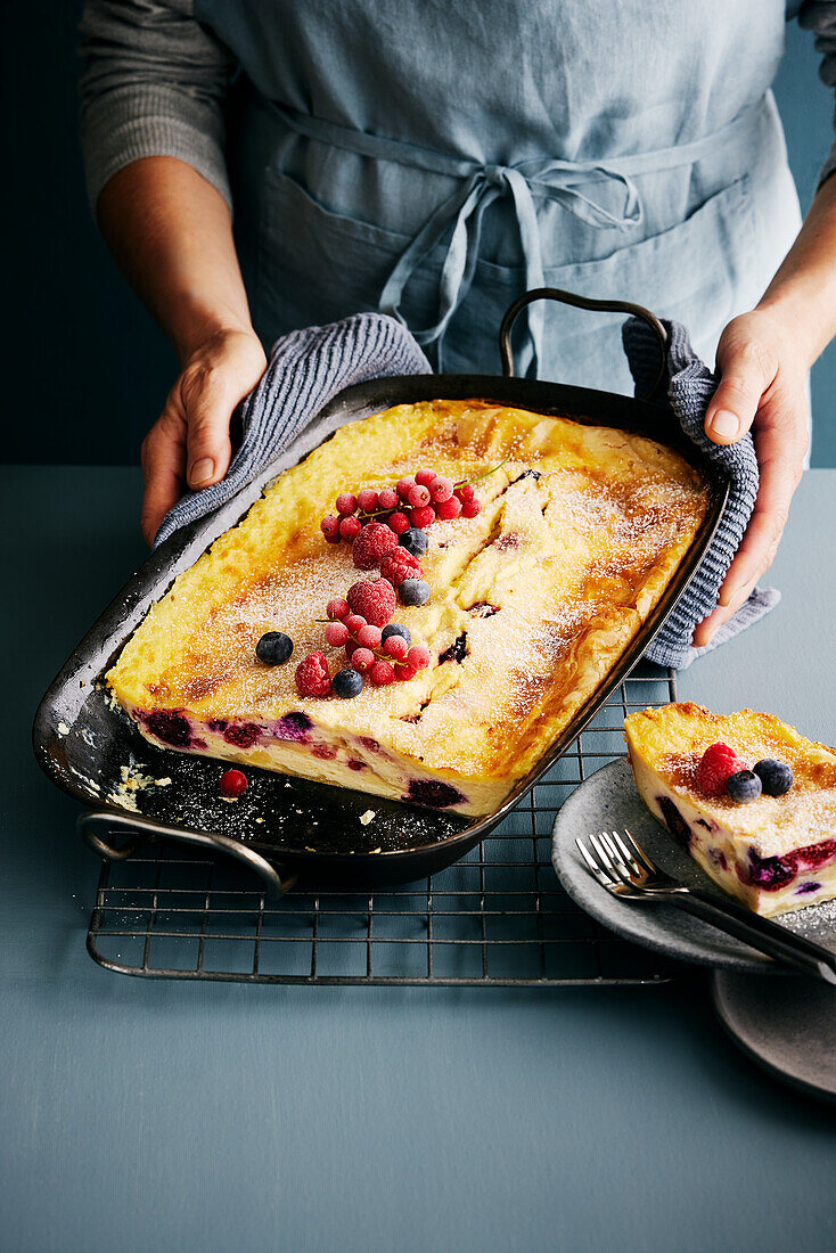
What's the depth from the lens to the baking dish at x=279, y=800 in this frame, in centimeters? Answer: Close to 83.0 cm.
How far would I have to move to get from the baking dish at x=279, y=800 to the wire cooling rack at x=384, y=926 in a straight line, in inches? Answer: Roughly 3.4 in.
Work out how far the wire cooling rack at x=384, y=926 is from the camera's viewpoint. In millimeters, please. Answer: About 784 mm.
